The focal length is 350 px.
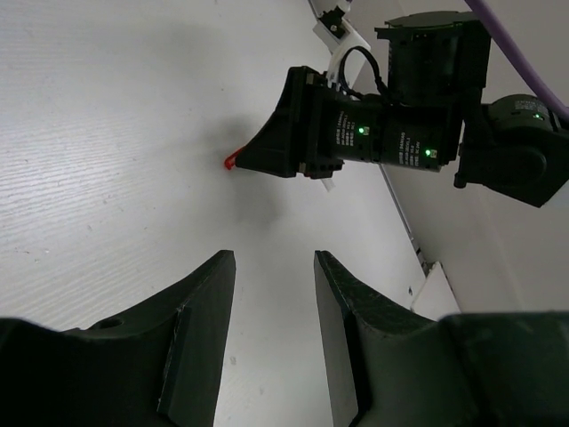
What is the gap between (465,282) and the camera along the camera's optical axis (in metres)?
0.738

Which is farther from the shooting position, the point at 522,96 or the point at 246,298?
the point at 246,298

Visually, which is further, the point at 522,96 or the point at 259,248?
the point at 259,248

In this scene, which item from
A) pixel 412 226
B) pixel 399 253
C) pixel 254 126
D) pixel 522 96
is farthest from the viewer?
pixel 412 226

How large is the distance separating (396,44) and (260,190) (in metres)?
0.221

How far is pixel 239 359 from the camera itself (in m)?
0.335

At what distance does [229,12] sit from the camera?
1.524 feet

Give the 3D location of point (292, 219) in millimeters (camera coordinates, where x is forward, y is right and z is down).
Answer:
(446, 8, 1)

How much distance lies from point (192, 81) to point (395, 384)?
0.396m

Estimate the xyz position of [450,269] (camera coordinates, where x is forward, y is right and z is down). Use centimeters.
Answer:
(74.8, 35.3, 10.9)

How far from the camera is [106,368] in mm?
50

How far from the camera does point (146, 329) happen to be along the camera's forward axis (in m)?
0.067

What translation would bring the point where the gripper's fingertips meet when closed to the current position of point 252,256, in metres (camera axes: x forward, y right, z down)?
(0.231, -0.032, 0.025)

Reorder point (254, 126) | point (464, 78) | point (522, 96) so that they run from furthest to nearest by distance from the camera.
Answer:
point (254, 126), point (522, 96), point (464, 78)

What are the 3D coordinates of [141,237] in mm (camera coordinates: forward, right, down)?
(297, -125, 16)

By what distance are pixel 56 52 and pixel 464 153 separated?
0.336 meters

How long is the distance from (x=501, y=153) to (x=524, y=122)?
26 millimetres

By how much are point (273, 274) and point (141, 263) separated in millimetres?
151

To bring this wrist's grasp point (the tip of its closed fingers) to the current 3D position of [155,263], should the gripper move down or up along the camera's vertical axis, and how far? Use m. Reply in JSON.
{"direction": "down", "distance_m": 0.023}

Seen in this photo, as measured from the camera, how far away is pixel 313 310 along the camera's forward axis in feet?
1.405

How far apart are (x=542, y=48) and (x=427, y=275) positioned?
431 mm

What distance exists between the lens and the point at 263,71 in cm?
48.4

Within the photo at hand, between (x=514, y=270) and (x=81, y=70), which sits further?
(x=514, y=270)

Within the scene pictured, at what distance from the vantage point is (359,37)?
0.322 m

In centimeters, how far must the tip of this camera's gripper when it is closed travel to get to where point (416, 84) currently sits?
18.9

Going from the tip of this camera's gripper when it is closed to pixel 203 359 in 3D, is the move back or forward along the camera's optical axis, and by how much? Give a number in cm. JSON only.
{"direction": "back", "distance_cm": 5.6}

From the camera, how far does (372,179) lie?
640mm
